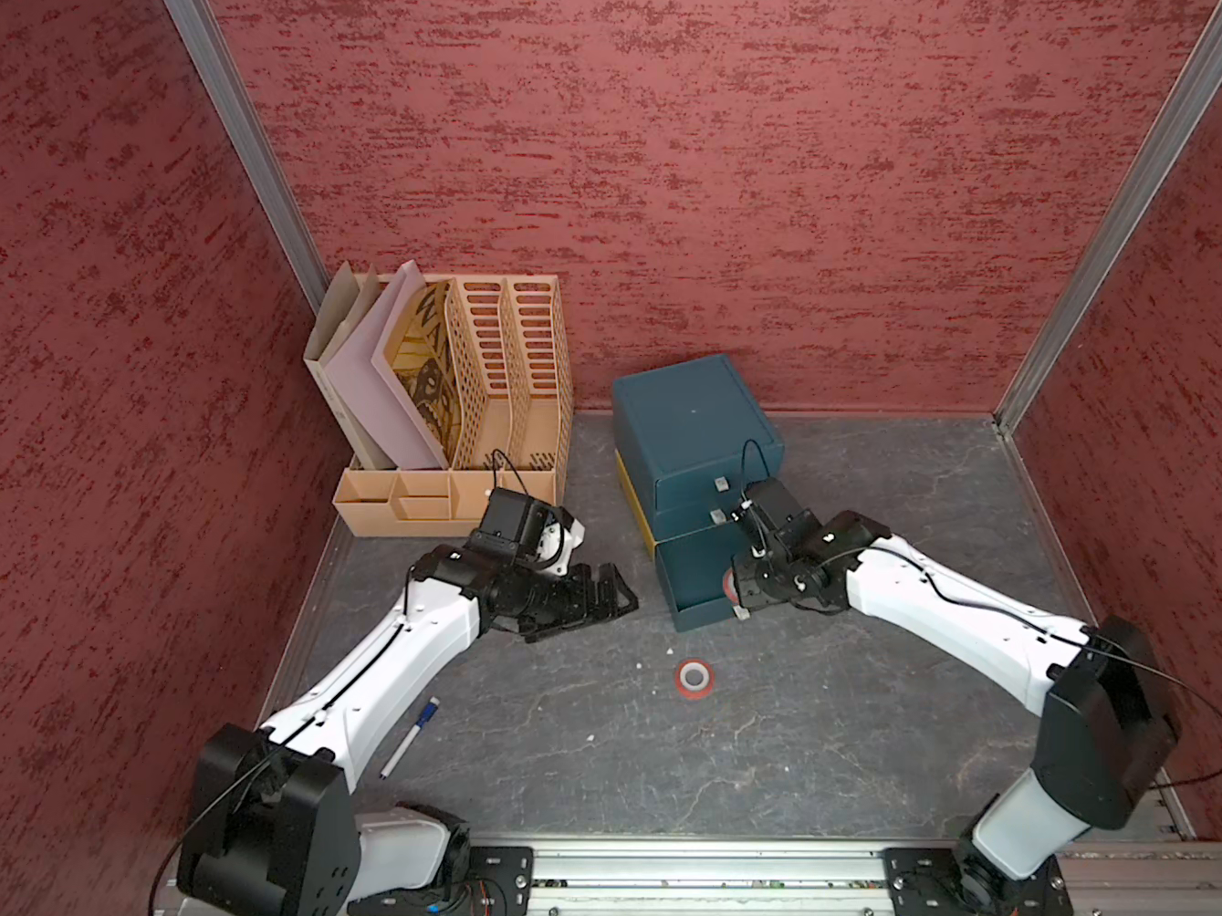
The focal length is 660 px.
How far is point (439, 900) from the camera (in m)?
0.680
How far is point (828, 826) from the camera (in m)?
0.801
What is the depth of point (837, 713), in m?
0.884
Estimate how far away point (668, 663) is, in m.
0.929
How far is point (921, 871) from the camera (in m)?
0.757
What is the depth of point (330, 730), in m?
0.442
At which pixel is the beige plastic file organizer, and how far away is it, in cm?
(500, 425), 119.5 cm
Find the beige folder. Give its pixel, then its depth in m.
(363, 454), 1.010 m
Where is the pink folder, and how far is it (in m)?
(390, 438), 1.007 m
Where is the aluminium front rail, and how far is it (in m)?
(584, 885), 0.765 m
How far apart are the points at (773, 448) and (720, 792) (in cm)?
44.4
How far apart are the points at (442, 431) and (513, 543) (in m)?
0.467
